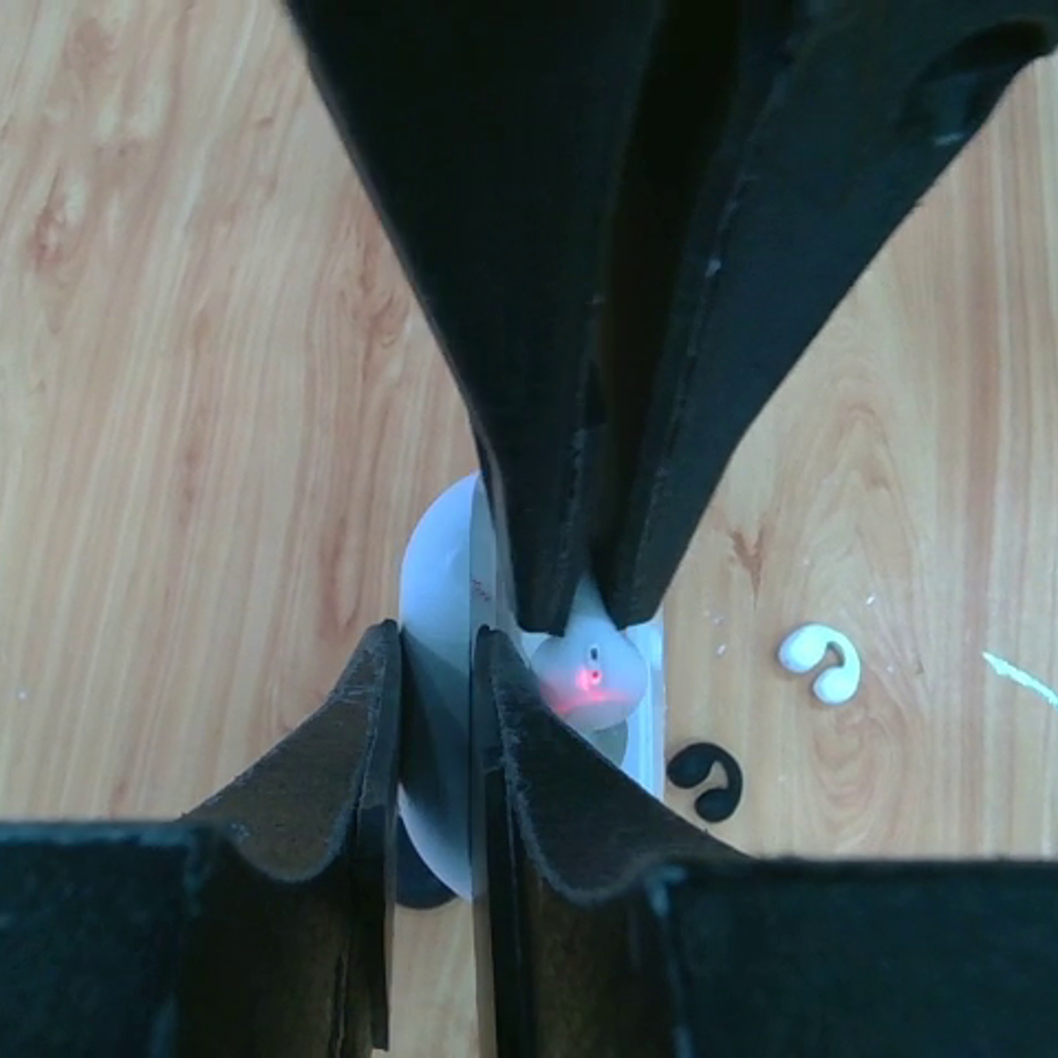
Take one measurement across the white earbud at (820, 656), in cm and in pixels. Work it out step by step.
Real size ~ 2.8 cm
Edges: (793, 631), (856, 690)
Size in pixels = sqrt((856 - 793)**2 + (690 - 631)**2) = 86 px
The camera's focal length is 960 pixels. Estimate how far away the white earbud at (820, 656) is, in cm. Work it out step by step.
Depth = focal length * real size / size in pixels = 960 * 2.8 / 86 = 31.3 cm
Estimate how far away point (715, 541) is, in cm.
35.5
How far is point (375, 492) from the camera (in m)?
0.396
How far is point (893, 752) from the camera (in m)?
0.319
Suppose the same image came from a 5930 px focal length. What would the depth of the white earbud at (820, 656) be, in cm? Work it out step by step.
Depth = focal length * real size / size in pixels = 5930 * 2.8 / 86 = 193.1 cm
